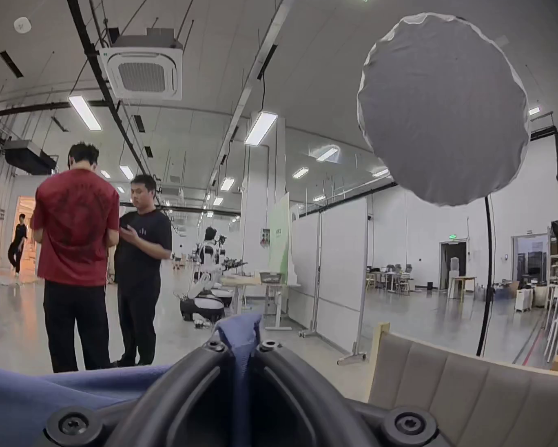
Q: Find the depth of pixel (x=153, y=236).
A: 151 cm, roughly.
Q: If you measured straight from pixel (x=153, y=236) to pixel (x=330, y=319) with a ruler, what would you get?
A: Approximately 236 cm.
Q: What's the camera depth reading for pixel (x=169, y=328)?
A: It's about 287 cm away.
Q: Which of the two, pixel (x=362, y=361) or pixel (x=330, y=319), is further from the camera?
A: Pixel (x=330, y=319) is further.
